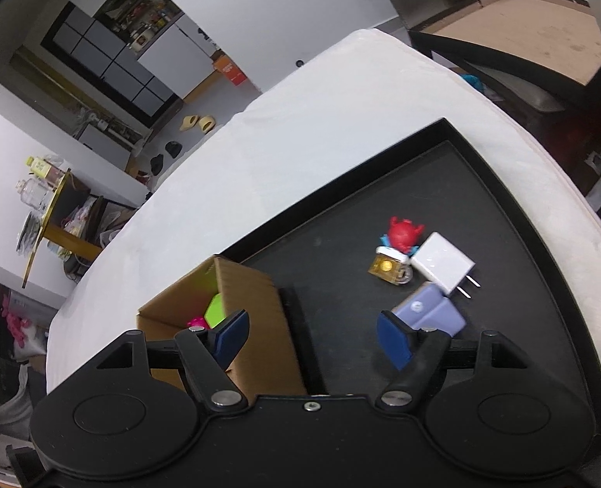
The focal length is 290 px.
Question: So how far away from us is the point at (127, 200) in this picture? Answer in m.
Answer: Depth: 1.589 m.

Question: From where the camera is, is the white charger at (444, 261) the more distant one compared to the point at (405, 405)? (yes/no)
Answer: Yes.

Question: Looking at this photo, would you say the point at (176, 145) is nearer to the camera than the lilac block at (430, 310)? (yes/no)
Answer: No.

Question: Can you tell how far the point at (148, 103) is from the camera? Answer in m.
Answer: It's 2.529 m away.

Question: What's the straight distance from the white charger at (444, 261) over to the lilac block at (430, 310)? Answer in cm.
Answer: I'd say 4.7 cm.

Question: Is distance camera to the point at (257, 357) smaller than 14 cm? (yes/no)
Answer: No.

